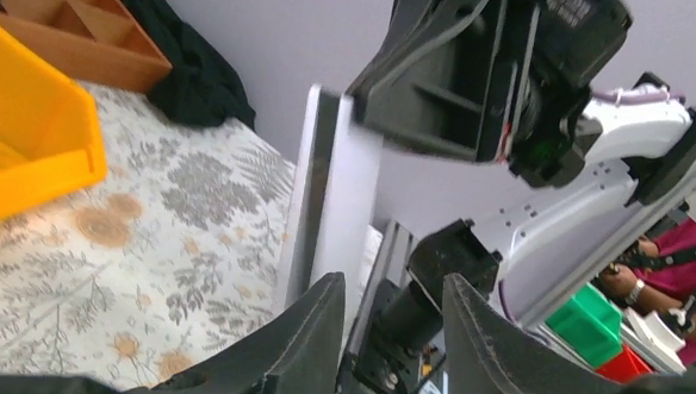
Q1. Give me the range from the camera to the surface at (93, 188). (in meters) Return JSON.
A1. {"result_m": 0.469}

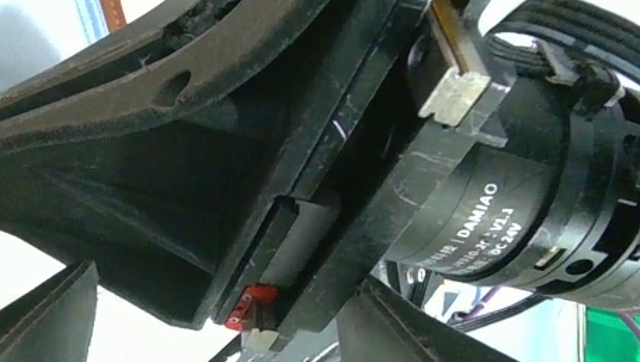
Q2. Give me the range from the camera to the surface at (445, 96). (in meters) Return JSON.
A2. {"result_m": 0.090}

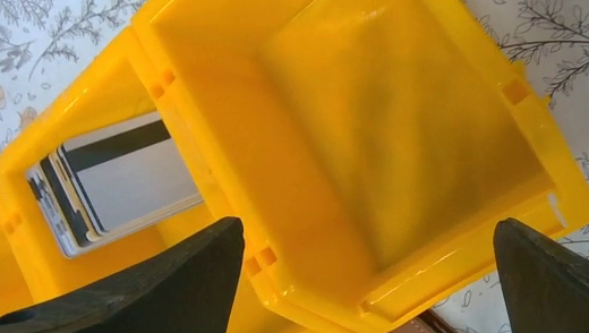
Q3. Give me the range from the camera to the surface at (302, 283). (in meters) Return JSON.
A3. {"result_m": 0.199}

